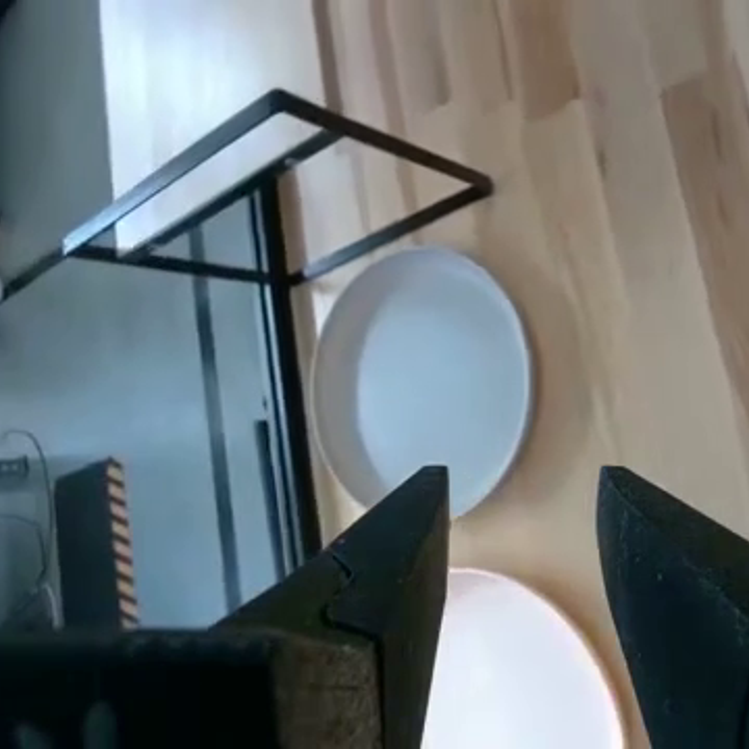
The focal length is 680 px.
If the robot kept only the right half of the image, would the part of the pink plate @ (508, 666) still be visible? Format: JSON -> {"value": "yes"}
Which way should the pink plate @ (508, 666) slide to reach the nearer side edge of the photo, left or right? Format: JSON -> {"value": "right"}
